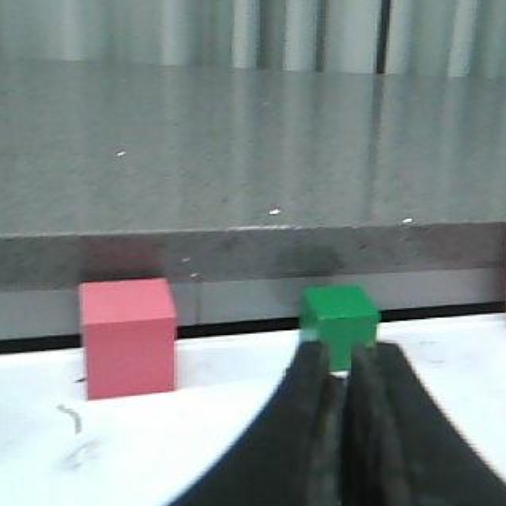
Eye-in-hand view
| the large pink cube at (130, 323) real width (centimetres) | 6 |
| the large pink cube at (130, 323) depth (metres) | 0.52 |
